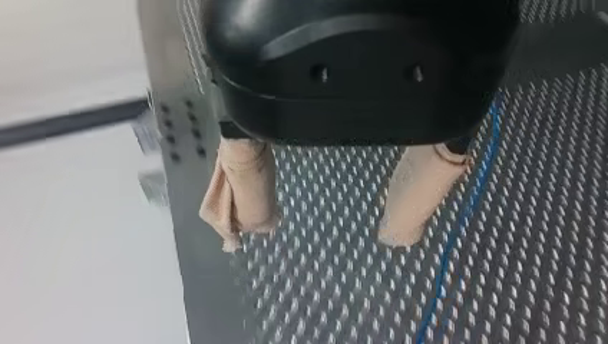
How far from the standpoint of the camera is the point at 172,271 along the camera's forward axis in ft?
1.468

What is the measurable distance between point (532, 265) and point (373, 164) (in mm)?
189

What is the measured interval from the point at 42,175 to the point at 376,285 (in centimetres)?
42.8

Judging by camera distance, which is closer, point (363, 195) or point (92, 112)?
point (363, 195)

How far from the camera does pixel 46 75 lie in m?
0.657

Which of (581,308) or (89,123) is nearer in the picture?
(581,308)

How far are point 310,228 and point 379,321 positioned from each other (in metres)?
0.114

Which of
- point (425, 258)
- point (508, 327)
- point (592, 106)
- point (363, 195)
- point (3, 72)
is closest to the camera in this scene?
point (508, 327)

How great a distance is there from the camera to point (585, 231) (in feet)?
1.417

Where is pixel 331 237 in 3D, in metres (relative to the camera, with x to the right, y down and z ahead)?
(0.023, 0.051, 0.432)

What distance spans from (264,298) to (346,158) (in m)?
0.191

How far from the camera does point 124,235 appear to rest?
1.567ft

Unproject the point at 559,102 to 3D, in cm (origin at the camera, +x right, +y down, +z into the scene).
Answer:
(32.0, -10.6, 55.7)

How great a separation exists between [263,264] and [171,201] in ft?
0.421

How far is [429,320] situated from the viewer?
37.6 cm

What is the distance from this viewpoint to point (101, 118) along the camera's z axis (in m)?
0.602

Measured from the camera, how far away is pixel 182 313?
0.400 meters

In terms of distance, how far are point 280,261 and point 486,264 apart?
0.636ft

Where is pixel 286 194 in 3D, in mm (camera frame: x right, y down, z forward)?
(-25, 9, 469)

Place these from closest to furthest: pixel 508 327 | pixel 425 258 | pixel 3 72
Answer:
pixel 508 327 < pixel 425 258 < pixel 3 72

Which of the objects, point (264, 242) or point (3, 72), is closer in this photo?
point (264, 242)

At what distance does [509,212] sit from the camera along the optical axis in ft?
1.468

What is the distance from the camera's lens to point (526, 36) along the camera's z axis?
0.653 metres
